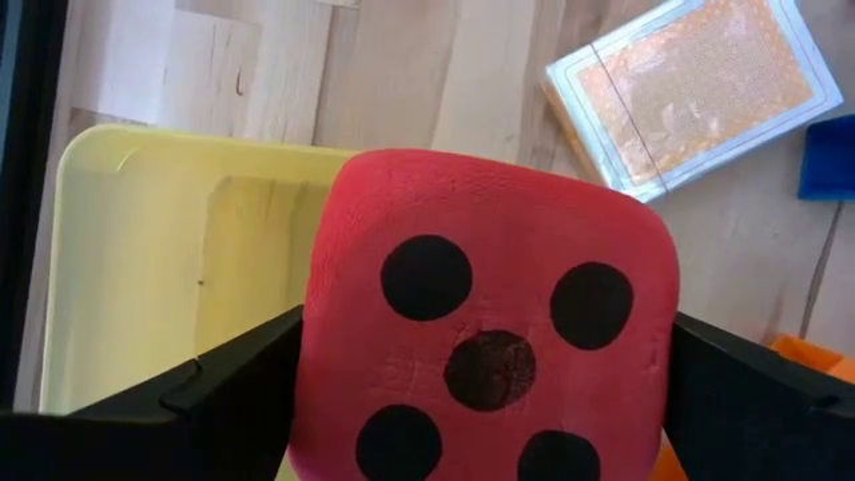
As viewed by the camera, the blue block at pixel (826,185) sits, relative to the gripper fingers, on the right.
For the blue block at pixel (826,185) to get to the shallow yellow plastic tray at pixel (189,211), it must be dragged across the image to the left.
